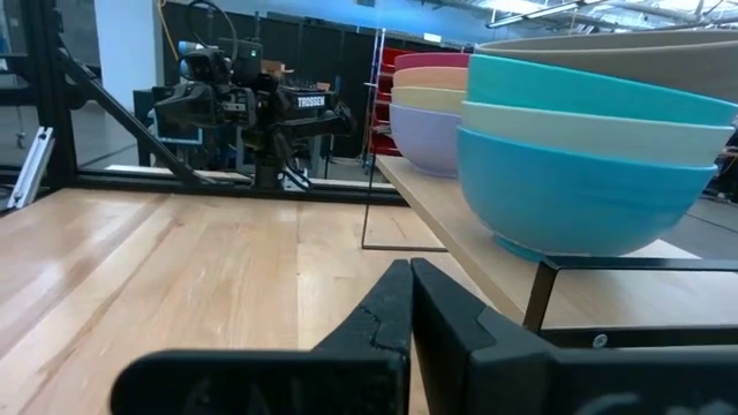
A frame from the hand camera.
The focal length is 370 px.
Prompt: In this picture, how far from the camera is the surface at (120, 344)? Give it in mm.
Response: 330 millimetres, roughly.

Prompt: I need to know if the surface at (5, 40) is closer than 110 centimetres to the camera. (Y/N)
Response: Y.

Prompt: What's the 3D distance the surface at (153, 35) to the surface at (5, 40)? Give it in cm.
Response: The distance is about 450 centimetres.

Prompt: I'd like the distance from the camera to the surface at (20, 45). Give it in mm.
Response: 570 millimetres.

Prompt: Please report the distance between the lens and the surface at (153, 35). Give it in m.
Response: Depth: 4.24 metres.

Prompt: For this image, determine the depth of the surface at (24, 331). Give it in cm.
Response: Roughly 33 centimetres.

